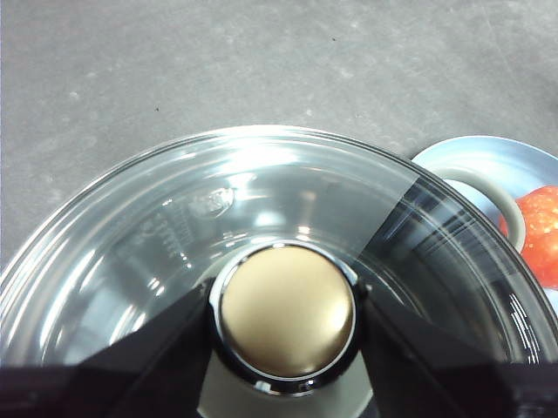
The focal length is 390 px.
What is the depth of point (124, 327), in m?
0.21
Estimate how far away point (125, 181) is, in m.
0.20
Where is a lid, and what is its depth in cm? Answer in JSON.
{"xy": [153, 228], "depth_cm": 21.9}
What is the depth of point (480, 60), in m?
0.48
